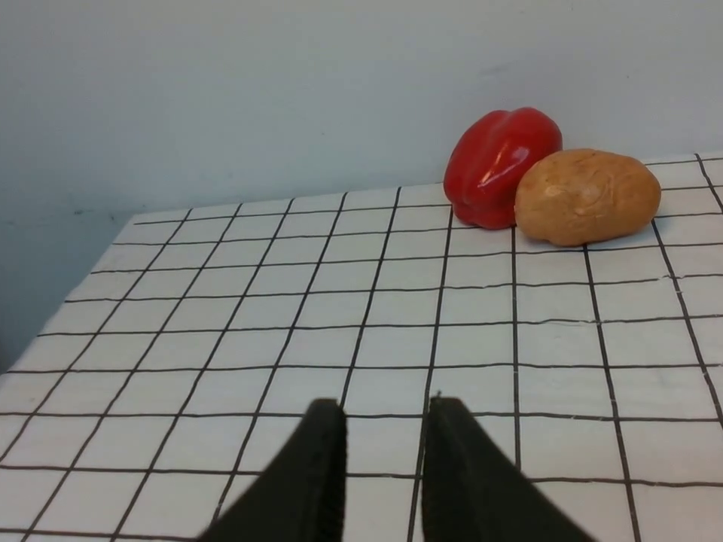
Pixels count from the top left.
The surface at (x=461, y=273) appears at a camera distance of 0.454 m.
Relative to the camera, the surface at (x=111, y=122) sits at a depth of 0.584 m.
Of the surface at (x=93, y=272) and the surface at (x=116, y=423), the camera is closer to the surface at (x=116, y=423).
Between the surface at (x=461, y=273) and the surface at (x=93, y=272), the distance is 0.288 m.
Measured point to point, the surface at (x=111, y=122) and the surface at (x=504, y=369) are 0.403 m apart.
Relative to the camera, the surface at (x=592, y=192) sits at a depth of 0.426 m.
